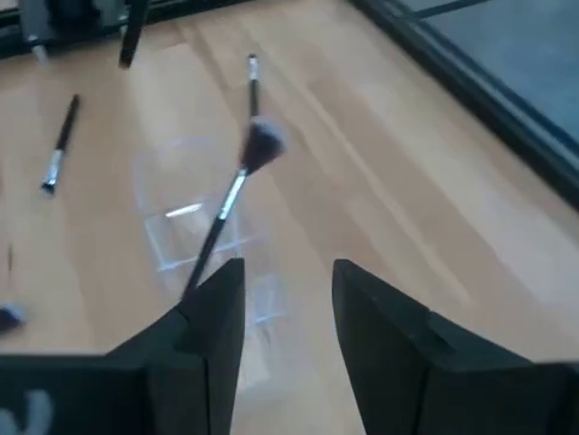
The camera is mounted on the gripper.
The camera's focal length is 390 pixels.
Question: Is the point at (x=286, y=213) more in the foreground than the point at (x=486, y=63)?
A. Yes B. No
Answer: A

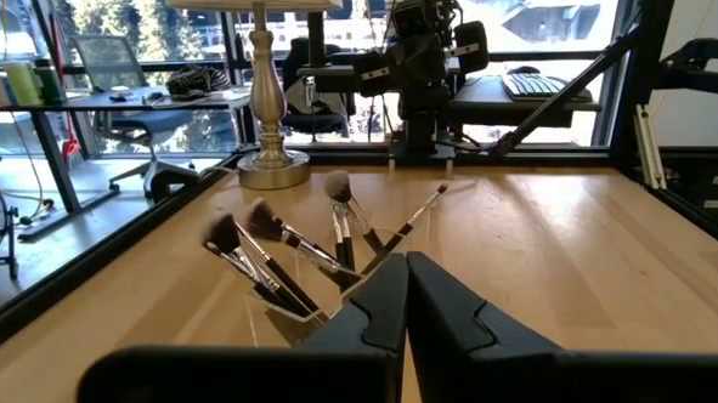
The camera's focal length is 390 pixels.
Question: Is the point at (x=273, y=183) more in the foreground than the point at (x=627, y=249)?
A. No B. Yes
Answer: A

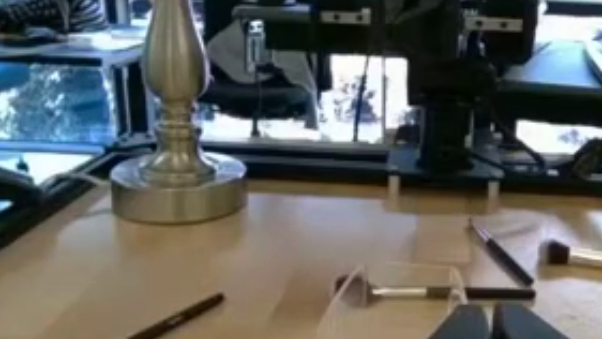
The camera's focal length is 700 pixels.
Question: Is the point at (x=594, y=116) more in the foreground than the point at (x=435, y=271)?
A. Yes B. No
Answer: B

